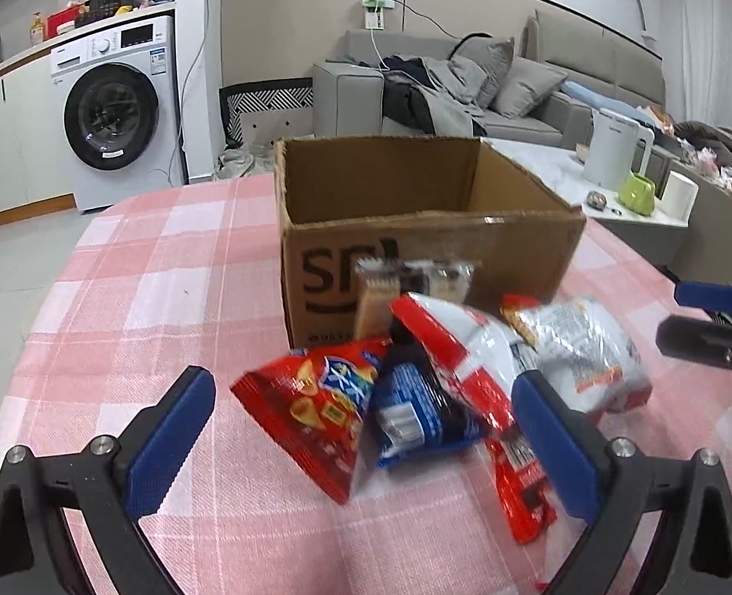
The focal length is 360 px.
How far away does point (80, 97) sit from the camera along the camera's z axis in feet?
3.233

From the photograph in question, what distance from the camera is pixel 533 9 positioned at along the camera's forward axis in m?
1.644

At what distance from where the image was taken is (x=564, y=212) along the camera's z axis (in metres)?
0.215

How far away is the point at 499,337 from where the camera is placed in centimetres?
16.8

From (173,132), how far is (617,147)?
1680 mm

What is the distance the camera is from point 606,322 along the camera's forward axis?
7.36 inches

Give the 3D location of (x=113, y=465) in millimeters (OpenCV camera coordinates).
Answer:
(-55, 39, 58)

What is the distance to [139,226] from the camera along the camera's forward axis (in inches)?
14.86

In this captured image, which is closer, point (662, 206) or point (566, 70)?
point (662, 206)

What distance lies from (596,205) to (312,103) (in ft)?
5.586

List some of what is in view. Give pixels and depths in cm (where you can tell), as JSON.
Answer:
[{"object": "pink-checked tabletop", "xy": [153, 275], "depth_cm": 30.6}, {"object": "clear-wrapped biscuit pack", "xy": [414, 281]}]

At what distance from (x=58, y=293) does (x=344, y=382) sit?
33.0cm

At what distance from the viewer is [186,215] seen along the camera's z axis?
0.400m

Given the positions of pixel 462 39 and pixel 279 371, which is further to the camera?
pixel 462 39

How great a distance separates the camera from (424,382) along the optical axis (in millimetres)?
202

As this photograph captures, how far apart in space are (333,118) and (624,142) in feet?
3.585

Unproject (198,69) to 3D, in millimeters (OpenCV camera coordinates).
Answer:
(-714, -950, 1160)
